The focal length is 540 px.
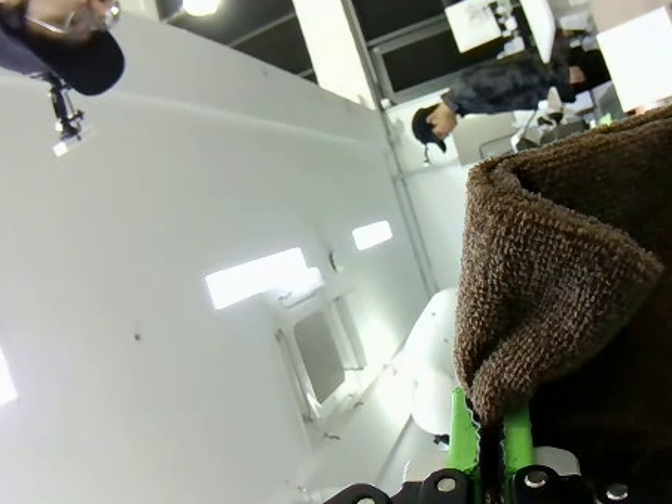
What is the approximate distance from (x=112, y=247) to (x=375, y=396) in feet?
7.95

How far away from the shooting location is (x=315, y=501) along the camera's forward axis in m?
2.76

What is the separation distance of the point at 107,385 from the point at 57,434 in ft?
1.00

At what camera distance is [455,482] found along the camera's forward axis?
10.1 cm

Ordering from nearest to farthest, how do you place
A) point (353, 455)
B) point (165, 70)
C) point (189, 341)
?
point (189, 341), point (165, 70), point (353, 455)

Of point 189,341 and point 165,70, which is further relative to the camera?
point 165,70

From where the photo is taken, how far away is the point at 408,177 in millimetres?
5518

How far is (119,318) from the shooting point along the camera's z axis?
1.99 metres

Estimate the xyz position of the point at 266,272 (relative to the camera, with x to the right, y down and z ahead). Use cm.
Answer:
(-39.7, 11.8, 308.2)

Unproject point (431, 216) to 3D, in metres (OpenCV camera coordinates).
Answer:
(0.965, -0.364, 5.414)

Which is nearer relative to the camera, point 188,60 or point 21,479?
point 21,479

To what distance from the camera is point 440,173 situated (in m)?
5.38

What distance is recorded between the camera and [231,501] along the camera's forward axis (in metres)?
2.20

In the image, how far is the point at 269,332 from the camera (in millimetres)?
2917

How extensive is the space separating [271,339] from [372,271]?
1805 millimetres

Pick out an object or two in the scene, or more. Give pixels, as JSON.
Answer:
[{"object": "cloth", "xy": [659, 289]}]

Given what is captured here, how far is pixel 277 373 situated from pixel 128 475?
3.909ft

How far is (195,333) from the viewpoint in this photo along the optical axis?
2373mm
